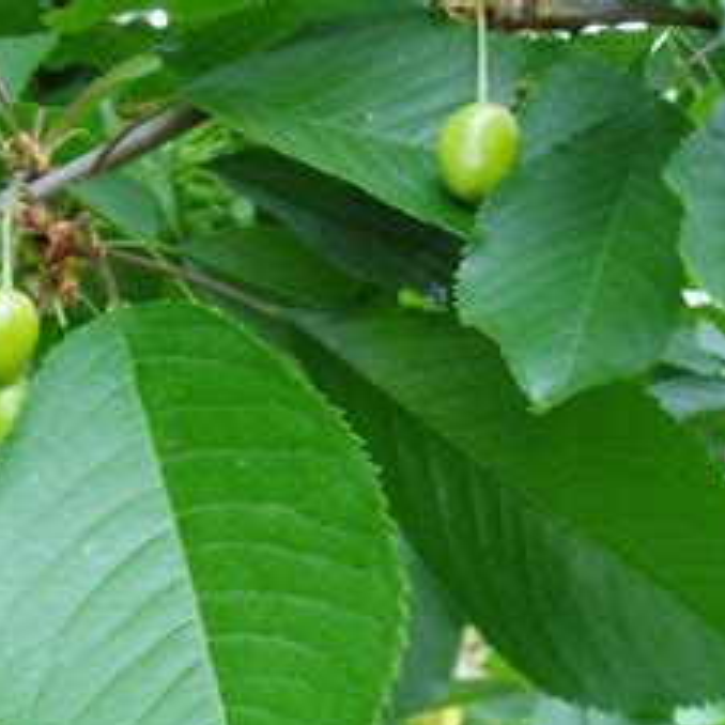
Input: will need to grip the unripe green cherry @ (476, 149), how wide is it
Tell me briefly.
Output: That'd be about 1.1 cm.
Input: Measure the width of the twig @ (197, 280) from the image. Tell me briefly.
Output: Somewhere near 0.2 cm.
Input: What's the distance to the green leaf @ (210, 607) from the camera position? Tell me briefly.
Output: Estimated at 36.0 cm.
